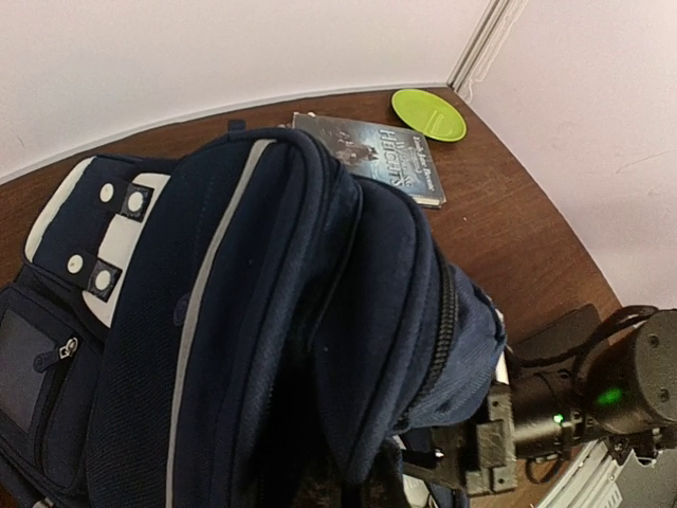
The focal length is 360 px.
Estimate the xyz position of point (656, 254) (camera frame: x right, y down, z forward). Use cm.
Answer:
(58.5, -1.9, 50.0)

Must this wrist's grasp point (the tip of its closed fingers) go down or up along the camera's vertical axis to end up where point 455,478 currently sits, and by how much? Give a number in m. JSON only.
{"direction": "down", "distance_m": 0.070}

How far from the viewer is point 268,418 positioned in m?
0.086

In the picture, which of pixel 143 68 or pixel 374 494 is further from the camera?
pixel 143 68

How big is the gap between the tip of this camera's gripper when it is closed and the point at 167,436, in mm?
67

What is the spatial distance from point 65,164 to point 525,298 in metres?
0.702

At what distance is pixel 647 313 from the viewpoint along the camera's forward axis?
0.438 ft

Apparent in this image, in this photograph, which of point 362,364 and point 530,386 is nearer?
point 362,364

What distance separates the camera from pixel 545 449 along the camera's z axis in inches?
6.98

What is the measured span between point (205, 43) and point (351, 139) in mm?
261

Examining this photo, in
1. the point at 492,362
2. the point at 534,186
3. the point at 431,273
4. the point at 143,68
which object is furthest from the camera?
the point at 534,186

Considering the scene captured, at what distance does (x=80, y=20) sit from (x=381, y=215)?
47.1 centimetres

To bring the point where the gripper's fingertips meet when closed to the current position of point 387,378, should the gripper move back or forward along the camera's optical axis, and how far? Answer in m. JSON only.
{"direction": "back", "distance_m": 0.019}

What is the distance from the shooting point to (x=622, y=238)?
0.559 metres

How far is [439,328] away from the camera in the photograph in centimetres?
8.3

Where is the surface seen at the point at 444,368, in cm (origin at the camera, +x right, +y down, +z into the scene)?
(2.4, 2.6, 8.5)

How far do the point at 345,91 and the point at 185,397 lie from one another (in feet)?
2.076

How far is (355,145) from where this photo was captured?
502 millimetres

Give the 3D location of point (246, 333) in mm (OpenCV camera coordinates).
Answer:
(-26, 18, 89)

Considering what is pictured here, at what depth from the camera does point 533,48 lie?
57.5cm

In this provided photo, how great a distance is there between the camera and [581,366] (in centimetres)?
17.5

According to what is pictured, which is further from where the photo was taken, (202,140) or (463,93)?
(463,93)

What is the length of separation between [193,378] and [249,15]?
0.503 meters

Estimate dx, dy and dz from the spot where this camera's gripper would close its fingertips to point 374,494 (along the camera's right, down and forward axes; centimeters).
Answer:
(0.5, -0.5, -2.9)

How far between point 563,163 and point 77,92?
86.4 cm

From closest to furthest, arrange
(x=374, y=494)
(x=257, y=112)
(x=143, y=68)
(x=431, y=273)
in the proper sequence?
(x=374, y=494)
(x=431, y=273)
(x=143, y=68)
(x=257, y=112)

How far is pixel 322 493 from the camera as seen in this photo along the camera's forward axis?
6.4 cm
